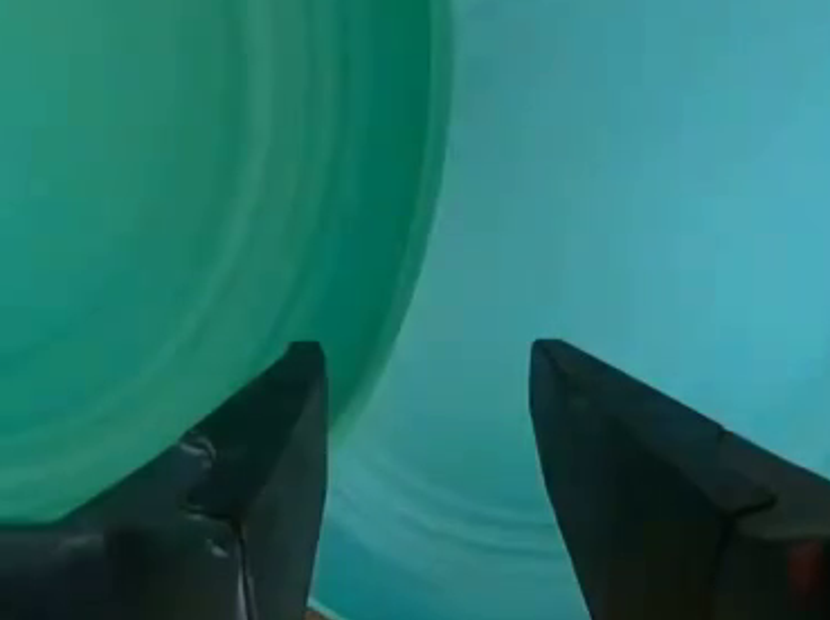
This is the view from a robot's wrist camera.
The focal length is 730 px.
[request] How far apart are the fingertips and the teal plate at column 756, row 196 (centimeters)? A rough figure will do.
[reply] 15
